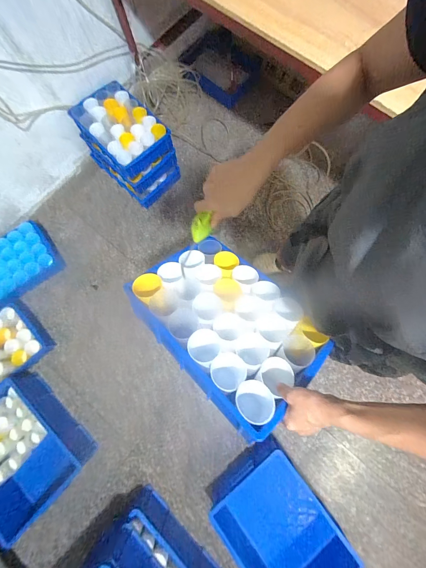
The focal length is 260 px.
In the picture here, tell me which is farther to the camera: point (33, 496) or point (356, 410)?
point (33, 496)

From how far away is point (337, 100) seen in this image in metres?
0.320

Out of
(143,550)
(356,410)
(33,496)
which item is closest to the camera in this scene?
(356,410)

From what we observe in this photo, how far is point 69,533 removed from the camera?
1251mm

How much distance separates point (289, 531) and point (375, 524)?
0.355 metres

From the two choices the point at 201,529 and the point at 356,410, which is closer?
the point at 356,410

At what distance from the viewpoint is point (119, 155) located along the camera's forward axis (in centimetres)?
107.0

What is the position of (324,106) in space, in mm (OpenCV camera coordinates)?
(153, -247, 326)

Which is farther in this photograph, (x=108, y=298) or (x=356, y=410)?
(x=108, y=298)

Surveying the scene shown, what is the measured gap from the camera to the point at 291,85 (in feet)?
4.221

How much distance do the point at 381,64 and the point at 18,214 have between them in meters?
1.620

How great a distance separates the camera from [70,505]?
49.90 inches

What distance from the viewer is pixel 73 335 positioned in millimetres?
1337

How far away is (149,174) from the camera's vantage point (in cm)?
118.9

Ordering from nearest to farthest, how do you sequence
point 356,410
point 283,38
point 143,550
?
point 356,410, point 283,38, point 143,550

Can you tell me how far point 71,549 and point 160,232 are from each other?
1.383 meters

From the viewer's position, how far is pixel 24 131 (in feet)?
3.582

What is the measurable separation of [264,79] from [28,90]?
3.684ft

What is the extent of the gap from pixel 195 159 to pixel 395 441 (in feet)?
4.371

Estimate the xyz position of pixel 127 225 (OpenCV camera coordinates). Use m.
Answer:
(-0.438, -0.323, 1.349)

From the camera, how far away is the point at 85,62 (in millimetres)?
1022

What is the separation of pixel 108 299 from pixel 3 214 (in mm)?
671

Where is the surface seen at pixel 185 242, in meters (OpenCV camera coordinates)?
(-0.138, -0.233, 1.350)
